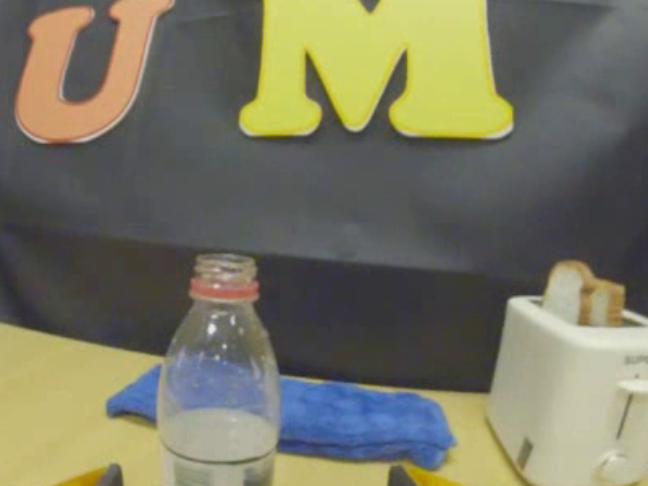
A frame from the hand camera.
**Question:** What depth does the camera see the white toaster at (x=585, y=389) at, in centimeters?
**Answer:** Roughly 36.4cm.

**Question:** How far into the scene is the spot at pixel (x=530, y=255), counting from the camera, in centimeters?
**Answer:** 59.0cm, roughly.

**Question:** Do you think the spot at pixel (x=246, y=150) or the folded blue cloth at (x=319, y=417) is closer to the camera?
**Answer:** The folded blue cloth at (x=319, y=417) is closer to the camera.

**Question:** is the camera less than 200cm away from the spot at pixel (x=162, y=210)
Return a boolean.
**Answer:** true

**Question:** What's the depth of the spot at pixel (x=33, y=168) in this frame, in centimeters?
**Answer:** I'd estimate 84.2cm.

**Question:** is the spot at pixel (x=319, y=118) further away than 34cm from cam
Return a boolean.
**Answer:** true

